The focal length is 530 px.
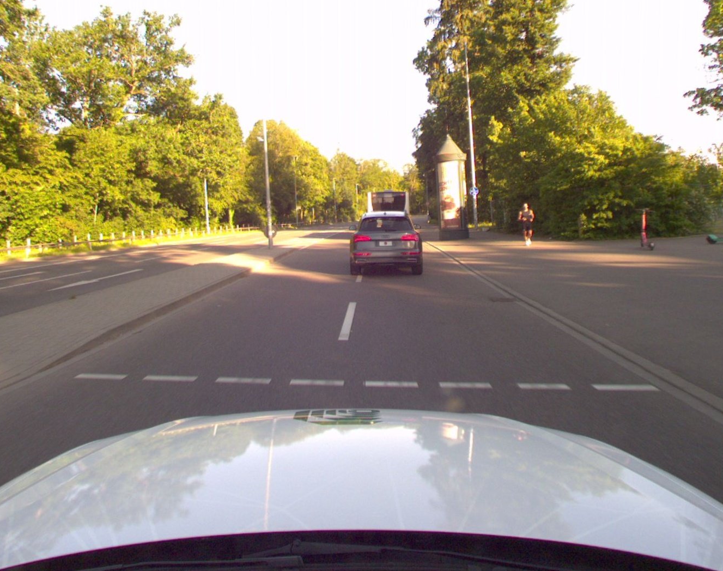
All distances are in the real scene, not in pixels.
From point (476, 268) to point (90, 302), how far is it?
986 centimetres

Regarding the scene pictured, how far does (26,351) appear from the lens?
19.8 feet

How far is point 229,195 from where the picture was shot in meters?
62.7

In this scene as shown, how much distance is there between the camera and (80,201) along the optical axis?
40.2 metres

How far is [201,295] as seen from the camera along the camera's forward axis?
10.6m

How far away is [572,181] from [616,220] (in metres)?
2.27

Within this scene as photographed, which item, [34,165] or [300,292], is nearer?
[300,292]

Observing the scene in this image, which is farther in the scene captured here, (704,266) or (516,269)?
(516,269)

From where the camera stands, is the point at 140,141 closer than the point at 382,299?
No

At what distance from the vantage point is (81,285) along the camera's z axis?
43.6 feet

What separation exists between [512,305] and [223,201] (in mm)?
58723

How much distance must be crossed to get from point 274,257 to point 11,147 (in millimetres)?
28362

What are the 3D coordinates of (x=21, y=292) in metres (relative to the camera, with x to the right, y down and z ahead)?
(-8.09, 0.17, 12.19)

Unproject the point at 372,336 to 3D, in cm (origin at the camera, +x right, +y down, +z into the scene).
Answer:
(11, 63, 705)

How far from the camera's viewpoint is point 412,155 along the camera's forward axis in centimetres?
6630

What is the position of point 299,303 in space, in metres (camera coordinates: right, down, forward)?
(-1.18, 0.30, 9.77)

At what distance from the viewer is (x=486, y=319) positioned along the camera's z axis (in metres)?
8.29

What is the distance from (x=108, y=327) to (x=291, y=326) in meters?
2.48

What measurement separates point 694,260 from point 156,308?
41.5ft

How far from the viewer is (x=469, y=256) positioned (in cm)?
1822

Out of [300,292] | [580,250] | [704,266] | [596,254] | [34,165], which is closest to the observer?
[300,292]

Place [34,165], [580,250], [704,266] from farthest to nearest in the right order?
[34,165] > [580,250] > [704,266]

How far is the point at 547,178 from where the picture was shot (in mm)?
22782
